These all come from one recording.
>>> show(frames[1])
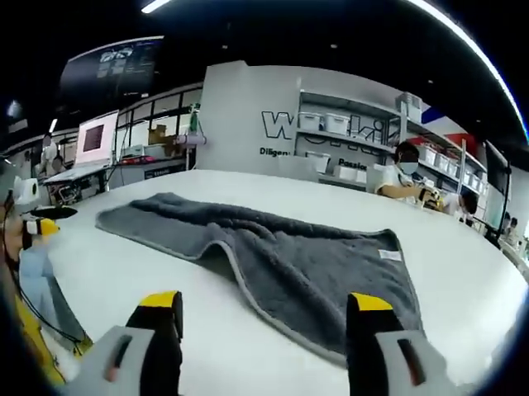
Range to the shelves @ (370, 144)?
About 1.80 metres
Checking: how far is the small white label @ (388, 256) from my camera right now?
About 0.27 metres
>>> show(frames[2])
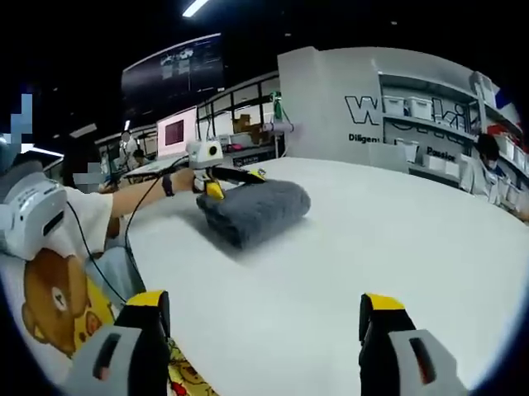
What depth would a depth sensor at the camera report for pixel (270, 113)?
About 3.47 metres
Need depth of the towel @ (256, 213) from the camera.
About 0.28 metres
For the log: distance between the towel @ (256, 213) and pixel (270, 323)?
About 0.17 metres
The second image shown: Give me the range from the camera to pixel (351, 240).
About 0.29 metres
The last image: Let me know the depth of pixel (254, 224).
About 0.28 metres
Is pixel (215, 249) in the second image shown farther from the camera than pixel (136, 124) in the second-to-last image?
No
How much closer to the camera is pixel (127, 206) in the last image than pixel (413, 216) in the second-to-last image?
0.24 metres
